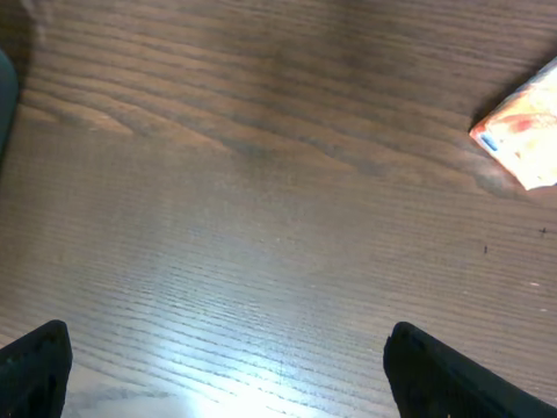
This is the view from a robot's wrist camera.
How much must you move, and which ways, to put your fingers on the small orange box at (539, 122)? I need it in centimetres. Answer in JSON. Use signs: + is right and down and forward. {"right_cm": 19.1, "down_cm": -2.0, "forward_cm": 15.7}
